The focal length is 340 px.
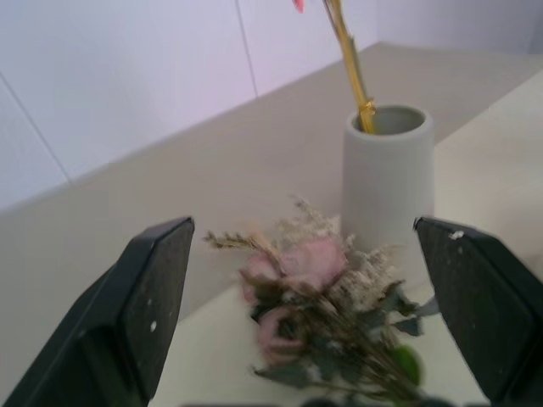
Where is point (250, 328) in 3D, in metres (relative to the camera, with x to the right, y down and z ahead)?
(-0.017, 0.104, 0.281)

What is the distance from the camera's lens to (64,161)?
0.546 meters

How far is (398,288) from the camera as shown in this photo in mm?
200

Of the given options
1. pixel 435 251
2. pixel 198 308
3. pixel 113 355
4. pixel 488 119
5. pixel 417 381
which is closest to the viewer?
pixel 113 355

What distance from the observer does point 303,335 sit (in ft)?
0.741

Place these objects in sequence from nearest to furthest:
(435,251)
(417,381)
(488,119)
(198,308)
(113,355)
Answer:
(113,355) < (435,251) < (417,381) < (198,308) < (488,119)

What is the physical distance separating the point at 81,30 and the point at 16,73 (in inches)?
4.24

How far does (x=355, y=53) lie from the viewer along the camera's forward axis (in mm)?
226

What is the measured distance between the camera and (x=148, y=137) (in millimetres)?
613

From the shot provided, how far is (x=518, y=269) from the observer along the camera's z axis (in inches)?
2.63

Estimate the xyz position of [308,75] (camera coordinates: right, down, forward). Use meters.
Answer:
(0.086, -0.302, 0.777)

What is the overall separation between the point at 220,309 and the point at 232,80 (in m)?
0.502

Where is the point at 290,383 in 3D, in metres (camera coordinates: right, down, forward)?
(0.013, 0.121, 0.226)

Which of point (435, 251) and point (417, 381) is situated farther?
point (417, 381)

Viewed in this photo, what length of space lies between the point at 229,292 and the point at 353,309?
0.432 feet

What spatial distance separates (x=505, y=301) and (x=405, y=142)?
155 millimetres

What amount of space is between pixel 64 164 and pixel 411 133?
1.799 feet

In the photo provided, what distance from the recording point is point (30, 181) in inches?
20.85

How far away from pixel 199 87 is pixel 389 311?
21.86 inches

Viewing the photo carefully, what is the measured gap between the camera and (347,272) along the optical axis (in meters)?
0.234

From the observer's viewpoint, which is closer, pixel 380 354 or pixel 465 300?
pixel 465 300

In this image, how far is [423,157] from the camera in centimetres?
21.2

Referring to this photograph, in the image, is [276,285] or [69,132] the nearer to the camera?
[276,285]
